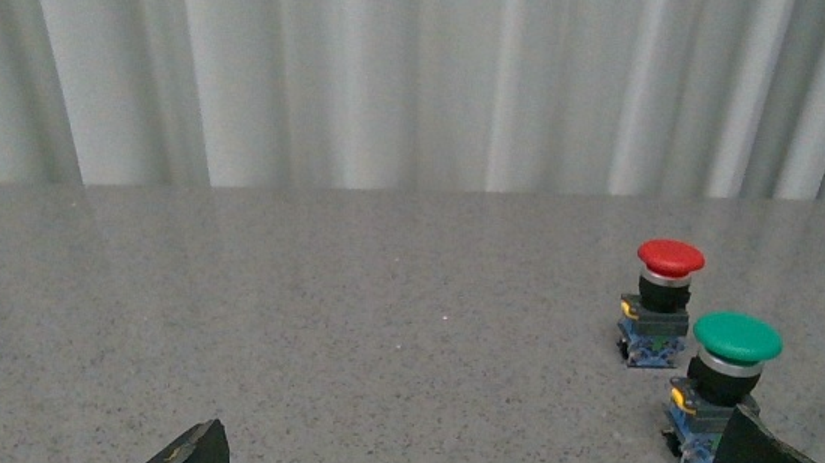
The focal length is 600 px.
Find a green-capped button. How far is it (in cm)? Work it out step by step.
Location: (738, 339)
Edges: (696, 338), (780, 338)
Apparent size = 780 - 696 = 84 px
Actual size ~ 3.7 cm
Distance = focal length * actual size / apparent size = 600 * 3.7 / 84 = 26.4 cm
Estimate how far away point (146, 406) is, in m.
0.34
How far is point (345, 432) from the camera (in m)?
0.33
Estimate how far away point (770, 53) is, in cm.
60.3
